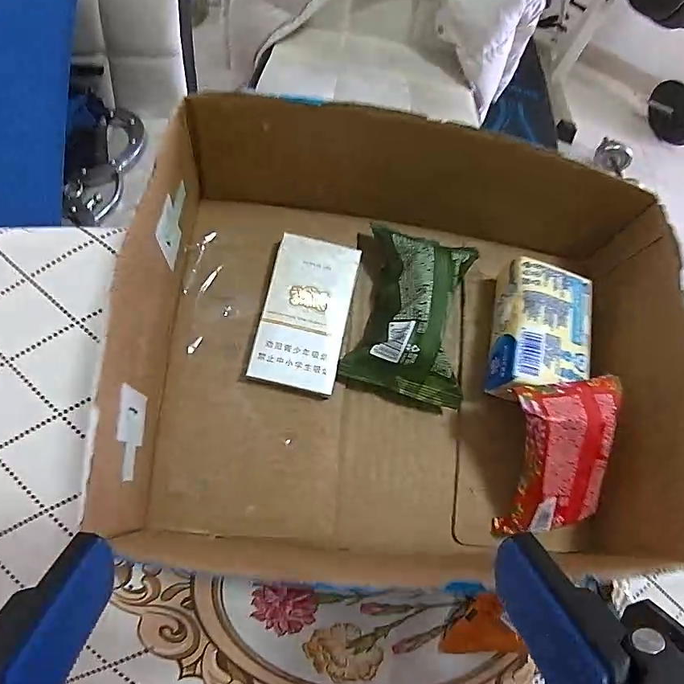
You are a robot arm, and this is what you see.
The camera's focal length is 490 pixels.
For a viewer looking at a mirror reflection of this photo, which item sits on the right-hand side, the yellow-blue tissue pack near x=540, y=323 or the white pack near x=305, y=319?
Answer:
the white pack
If you numbered the yellow-blue tissue pack near x=540, y=323 and the white pack near x=305, y=319 from right to left, which would get number 1: the yellow-blue tissue pack near x=540, y=323 or the white pack near x=305, y=319?
Answer:
the yellow-blue tissue pack
Excluding the object nearer the left edge of the view, which one remains, the green packet near x=407, y=323 or the red packet near x=564, y=460?
Answer:
the red packet
Should a person facing the camera turn right to look at the cardboard box near x=653, y=347?
Answer:
no
